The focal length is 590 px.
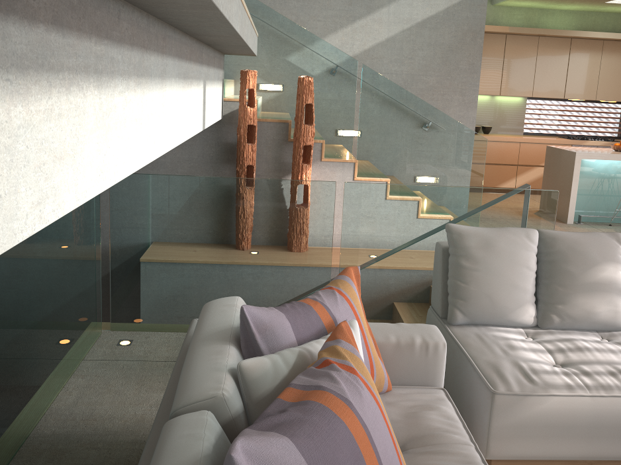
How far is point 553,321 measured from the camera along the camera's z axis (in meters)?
2.96

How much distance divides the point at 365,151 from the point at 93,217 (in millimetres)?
2956

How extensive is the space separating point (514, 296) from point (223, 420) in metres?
1.87

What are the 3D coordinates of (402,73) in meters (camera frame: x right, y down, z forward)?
(1.08, -1.86, 6.70)

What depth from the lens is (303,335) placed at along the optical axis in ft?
6.20

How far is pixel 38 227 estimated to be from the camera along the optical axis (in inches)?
49.6

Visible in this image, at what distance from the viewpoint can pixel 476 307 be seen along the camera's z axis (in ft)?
9.57

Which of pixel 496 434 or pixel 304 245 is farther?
pixel 304 245

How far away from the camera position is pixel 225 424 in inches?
59.8

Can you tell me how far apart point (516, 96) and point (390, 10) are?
139 inches

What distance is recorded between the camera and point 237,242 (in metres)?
3.55

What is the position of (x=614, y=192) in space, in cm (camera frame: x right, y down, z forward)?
(386, -51, 738)

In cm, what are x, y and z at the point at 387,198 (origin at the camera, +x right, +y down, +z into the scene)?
(47, -21, 353)

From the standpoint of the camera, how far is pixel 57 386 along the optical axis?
9.52 ft

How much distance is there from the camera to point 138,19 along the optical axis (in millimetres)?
2011

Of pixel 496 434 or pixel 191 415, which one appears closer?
pixel 191 415

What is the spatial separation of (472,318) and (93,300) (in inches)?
82.6

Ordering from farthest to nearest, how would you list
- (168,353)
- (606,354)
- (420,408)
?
(168,353) → (606,354) → (420,408)

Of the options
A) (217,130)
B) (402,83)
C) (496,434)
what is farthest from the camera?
(402,83)

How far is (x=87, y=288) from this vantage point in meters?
3.27

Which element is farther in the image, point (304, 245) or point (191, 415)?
point (304, 245)

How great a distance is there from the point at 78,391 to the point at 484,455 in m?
1.92

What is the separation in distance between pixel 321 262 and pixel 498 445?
1.55m
